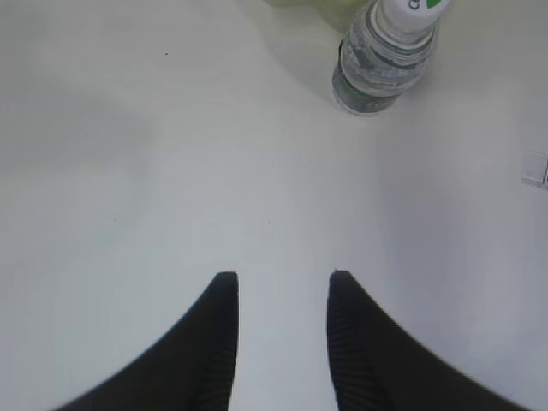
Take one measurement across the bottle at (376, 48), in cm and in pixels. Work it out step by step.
True size ≈ 6.0 cm
Edge pixels: (343, 39), (428, 64)
Apparent size = √((428 − 343)² + (64 − 39)²) = 89 px
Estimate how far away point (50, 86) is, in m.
0.407
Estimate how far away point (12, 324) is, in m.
0.405
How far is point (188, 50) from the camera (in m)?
0.399
